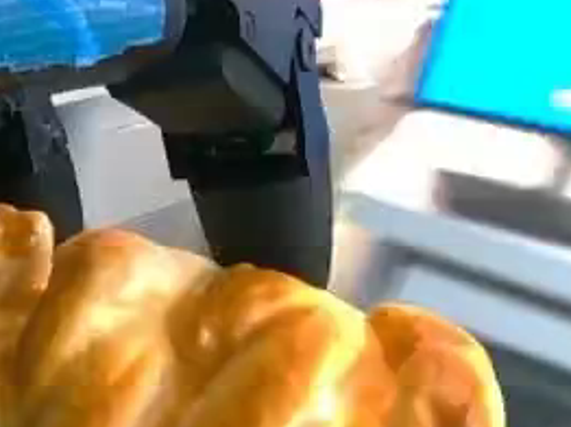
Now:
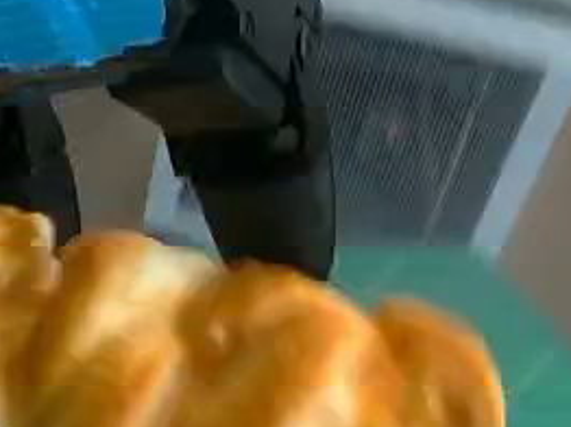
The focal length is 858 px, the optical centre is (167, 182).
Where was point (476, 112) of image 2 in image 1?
out of view
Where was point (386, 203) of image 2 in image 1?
out of view
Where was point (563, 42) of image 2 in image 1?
out of view
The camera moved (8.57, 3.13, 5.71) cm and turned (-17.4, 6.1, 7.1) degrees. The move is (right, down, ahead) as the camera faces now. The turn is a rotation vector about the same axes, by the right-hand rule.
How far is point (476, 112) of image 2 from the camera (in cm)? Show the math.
In image 1: out of view, so can't triangulate
Depth ~ 99.5 cm
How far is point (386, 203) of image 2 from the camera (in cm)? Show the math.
In image 1: out of view, so can't triangulate
Depth ~ 113.8 cm
